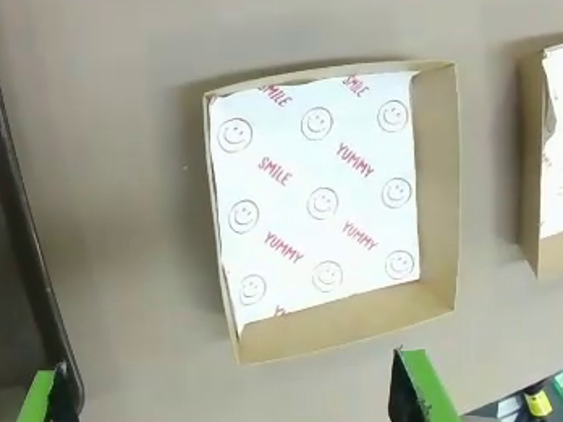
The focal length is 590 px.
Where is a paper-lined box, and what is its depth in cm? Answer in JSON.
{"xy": [335, 159], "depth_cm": 31.0}
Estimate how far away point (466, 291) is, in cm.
35.7
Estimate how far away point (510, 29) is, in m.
0.314
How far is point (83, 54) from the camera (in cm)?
26.6
